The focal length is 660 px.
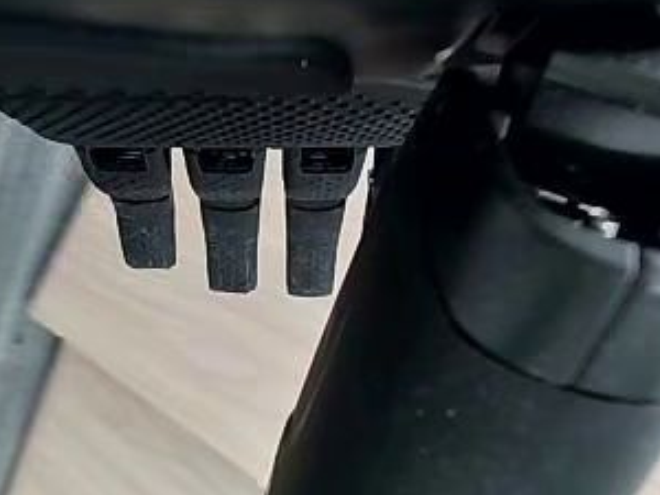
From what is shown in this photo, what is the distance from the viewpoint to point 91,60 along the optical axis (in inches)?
2.36

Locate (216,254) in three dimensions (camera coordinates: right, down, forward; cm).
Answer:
(-3.3, 0.2, 19.1)

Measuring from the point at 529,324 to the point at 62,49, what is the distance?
0.046 metres

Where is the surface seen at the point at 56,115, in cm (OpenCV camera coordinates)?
(-3.5, -1.7, 8.3)

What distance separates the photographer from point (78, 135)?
0.091m

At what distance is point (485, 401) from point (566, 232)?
0.052ft

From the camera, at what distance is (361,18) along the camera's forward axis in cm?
5.5

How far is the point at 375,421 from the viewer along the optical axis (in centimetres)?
6.3

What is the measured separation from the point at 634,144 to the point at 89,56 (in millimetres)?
48

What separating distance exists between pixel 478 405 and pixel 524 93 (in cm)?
2.7

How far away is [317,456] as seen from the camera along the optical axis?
69 millimetres

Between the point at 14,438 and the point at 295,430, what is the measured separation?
83.6 cm

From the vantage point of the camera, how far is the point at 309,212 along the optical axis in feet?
0.532

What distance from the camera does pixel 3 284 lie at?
0.717m

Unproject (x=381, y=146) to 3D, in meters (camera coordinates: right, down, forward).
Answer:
(0.008, -0.016, 0.107)

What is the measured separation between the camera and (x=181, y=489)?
0.573 meters

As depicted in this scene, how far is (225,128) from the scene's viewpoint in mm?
91
